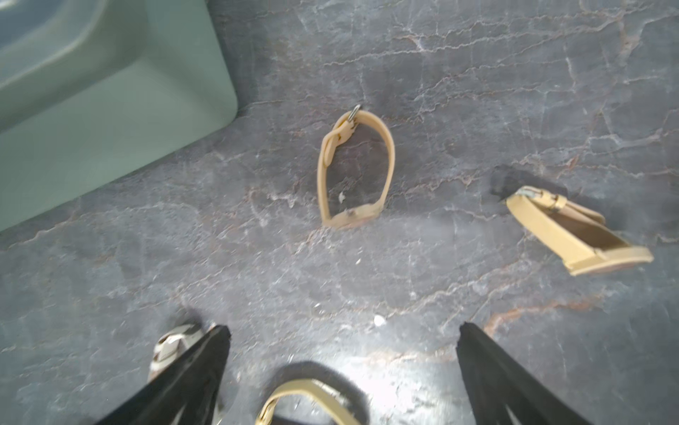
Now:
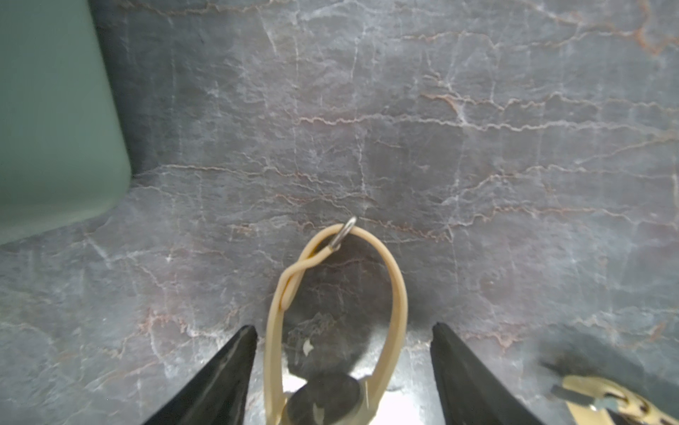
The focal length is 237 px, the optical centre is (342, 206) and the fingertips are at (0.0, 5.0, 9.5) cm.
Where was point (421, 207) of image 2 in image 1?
[401, 104]
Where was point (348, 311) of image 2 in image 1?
[363, 174]
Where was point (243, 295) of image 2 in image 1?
[300, 171]
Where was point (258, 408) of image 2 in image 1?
[316, 239]
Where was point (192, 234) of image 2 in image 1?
[269, 140]
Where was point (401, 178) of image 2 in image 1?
[387, 88]
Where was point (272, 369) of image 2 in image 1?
[323, 198]
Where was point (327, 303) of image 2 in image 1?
[350, 170]
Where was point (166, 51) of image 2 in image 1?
[247, 40]
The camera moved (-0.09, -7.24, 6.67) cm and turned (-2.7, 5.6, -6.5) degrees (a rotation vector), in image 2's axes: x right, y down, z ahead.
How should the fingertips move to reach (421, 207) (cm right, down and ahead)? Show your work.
Match in image 1: (401, 104)
Lens distortion: small, but non-square pixels can throw off triangulation
Depth by eye ≈ 10.3 cm
Right of the camera = (x - centre x) × depth / focal length = (421 - 342) × 10.3 / 237 = 3.4 cm
Down from the camera = (y - centre y) × depth / focal length = (207 - 206) × 10.3 / 237 = 0.0 cm
Offset = (right, down, depth) - fingertips = (3.4, 0.0, 10.3) - (0.0, 5.0, 9.5) = (3.4, -5.0, 0.8) cm
Between the fingers? no
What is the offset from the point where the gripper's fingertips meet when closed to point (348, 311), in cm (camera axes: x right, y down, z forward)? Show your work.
Match in image 1: (363, 174)
Lens distortion: small
With the camera's turn undone = (363, 174) rotated by (2.7, -5.6, 6.5) degrees = (344, 164)
Shift in y = 164 - 311 = -147 px
Pixels from centre = 164 - 206 = -42 px
Depth = (focal length × move down - pixels from centre × move ahead) / shift = (237 × (-7.24) - (-42) × 6.67) / (-147) = (-1715.88 - (-280.14)) / (-147) = -1435.74 / (-147) = 9.8 cm
Right of the camera ≈ 0.2 cm
Down from the camera ≈ 4.1 cm
Offset = (right, down, depth) - fingertips = (0.2, 4.1, 9.8) - (0.0, 5.0, 9.5) = (0.2, -0.9, 0.3) cm
Between the fingers? maybe
